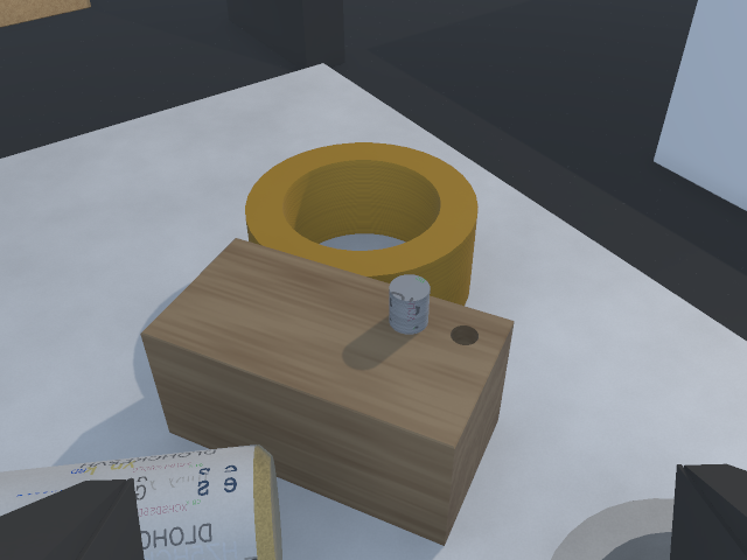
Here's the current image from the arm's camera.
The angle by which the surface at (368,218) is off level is 90 degrees.
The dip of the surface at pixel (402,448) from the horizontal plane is 90 degrees.
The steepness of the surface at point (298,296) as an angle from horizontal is 0 degrees.
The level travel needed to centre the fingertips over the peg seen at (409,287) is 15 centimeters.
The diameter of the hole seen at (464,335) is 1 centimeter.
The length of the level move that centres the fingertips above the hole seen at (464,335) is 14 centimeters.
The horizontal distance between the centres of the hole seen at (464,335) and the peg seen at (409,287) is 2 centimeters.
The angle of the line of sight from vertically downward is 49 degrees.
